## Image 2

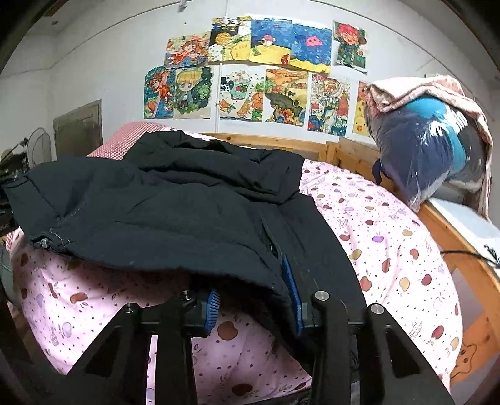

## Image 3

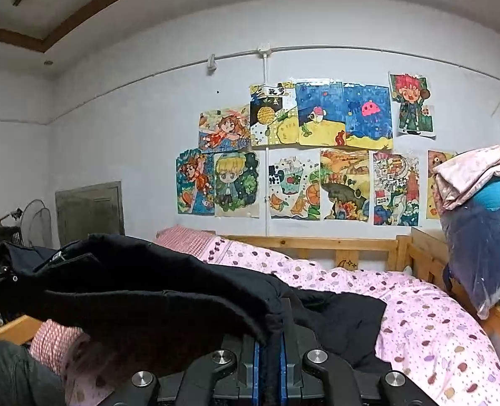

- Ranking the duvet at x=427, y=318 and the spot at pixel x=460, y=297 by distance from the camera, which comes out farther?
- It would be the spot at pixel x=460, y=297.
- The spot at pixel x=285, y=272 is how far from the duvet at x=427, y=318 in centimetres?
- Roughly 46.1 centimetres in a straight line.
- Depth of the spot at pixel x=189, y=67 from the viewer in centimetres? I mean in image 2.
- Close to 91.1 centimetres.
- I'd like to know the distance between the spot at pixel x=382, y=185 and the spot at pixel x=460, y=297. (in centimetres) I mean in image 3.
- Just about 78.8 centimetres.
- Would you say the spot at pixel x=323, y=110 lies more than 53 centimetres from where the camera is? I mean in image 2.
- Yep.
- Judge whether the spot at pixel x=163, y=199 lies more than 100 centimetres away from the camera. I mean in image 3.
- Yep.
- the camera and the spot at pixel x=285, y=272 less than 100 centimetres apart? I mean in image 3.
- Yep.
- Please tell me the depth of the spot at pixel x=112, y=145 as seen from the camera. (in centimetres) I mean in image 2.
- Estimated at 47.4 centimetres.
